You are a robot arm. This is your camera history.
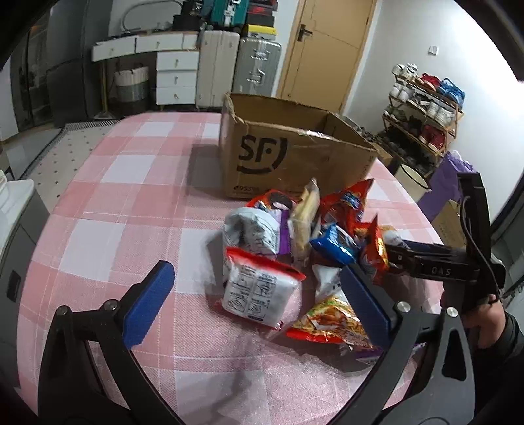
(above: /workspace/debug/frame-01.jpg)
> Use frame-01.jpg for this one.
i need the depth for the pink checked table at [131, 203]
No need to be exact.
30 cm
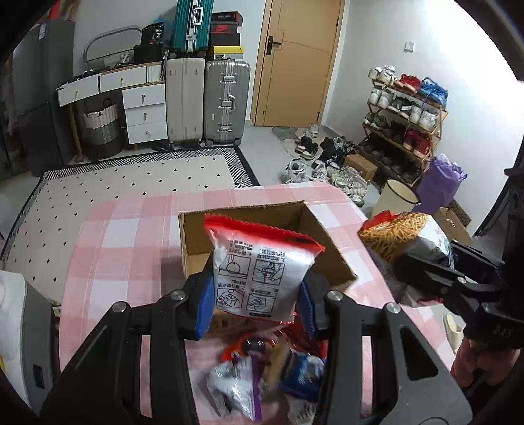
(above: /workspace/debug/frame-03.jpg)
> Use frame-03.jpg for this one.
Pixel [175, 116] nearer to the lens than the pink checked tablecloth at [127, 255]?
nope
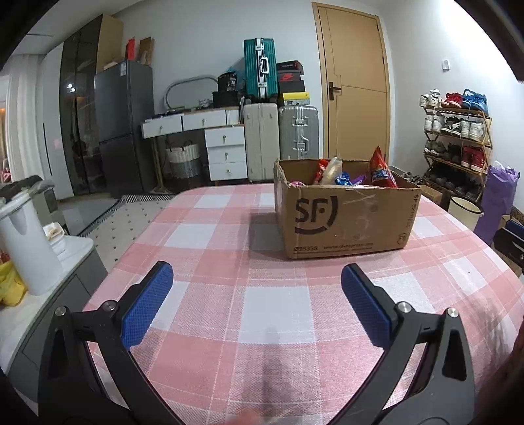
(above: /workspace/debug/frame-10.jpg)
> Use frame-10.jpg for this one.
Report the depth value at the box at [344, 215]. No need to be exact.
26 cm
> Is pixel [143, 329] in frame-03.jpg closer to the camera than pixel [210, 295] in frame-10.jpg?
yep
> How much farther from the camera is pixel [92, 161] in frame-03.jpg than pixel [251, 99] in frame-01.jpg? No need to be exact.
128 cm
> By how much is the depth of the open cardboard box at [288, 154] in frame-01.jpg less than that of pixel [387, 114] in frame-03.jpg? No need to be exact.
151 cm
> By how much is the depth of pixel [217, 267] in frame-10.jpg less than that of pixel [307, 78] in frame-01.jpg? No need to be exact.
222 cm
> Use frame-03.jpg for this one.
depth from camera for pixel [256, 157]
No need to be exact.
208 cm
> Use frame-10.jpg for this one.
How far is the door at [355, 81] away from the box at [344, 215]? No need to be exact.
315 cm
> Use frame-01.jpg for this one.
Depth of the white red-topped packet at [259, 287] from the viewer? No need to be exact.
18 cm
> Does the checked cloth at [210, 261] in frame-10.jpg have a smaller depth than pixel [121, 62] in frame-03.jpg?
yep
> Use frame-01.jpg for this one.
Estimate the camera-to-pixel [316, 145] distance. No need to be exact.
28 cm
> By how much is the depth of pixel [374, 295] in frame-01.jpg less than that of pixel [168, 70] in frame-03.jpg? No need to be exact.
131 cm
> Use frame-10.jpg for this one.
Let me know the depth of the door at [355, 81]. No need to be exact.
236 cm
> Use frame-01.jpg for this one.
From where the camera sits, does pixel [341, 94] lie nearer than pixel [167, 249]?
nope
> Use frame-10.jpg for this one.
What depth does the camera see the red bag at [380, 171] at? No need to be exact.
30 cm
